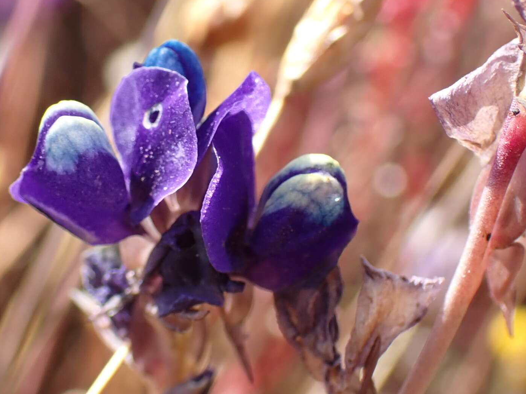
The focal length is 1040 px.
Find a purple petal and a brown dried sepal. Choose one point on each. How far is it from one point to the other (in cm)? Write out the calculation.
Purple petal: pixel (230, 193), depth ≈ 6.6 cm
Brown dried sepal: pixel (312, 323), depth ≈ 6.7 cm
Difference across the image ≈ 1.0 cm
Depth difference = 6.7 - 6.6 = 0.1 cm
Distance = √(difference across the image² + depth difference²) = √(1.0² + 0.1²) = 1.0 cm
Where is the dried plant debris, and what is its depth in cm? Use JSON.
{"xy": [347, 2], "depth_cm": 8.2}
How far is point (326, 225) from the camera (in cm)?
6.7
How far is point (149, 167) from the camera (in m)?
0.068
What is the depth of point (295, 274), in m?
0.068
